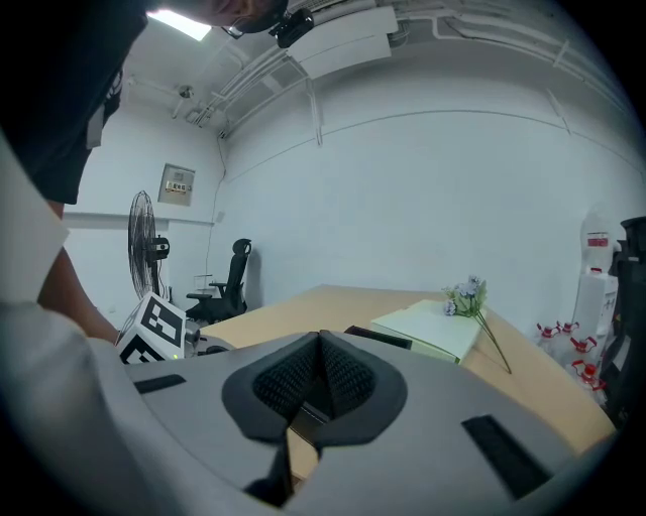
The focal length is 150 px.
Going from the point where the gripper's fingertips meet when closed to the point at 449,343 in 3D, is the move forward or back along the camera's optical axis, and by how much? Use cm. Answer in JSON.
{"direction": "forward", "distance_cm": 12.2}

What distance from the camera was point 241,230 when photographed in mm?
1782

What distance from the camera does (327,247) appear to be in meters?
1.229

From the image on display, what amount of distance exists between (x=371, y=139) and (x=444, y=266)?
108.9 cm

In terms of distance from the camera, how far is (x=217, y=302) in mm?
1269

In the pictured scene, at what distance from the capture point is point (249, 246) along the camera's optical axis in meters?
1.489

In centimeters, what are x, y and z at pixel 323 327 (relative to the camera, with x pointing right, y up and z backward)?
(0.5, -24.3, -48.3)

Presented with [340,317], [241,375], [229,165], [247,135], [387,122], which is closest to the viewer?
[241,375]

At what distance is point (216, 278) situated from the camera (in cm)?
200.4

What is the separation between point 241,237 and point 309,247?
1021 mm

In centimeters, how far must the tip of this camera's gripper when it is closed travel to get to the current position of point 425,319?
40.1

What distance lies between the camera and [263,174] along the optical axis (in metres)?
1.587

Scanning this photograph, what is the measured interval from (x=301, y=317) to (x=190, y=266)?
2.074 meters

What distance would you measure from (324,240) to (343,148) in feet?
2.644

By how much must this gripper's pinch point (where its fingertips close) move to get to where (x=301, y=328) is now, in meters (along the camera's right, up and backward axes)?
(-0.062, -0.193, -0.371)

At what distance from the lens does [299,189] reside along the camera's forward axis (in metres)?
1.351

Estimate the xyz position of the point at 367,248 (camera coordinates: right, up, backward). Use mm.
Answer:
(331, 45, -1073)

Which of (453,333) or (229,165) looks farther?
(229,165)

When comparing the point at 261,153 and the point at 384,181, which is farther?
the point at 261,153

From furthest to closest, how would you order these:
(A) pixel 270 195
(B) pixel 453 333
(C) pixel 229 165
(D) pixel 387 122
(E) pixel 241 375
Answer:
(C) pixel 229 165
(A) pixel 270 195
(D) pixel 387 122
(B) pixel 453 333
(E) pixel 241 375

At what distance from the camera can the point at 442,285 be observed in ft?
2.718

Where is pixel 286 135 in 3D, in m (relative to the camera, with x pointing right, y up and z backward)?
(-0.400, 1.335, -1.430)

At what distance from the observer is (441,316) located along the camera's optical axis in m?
0.349

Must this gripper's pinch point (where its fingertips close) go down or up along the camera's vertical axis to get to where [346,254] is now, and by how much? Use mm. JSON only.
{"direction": "up", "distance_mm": 54}

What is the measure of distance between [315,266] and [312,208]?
50.7 centimetres

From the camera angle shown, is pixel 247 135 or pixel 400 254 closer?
pixel 400 254

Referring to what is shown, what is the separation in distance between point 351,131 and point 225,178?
198.5cm
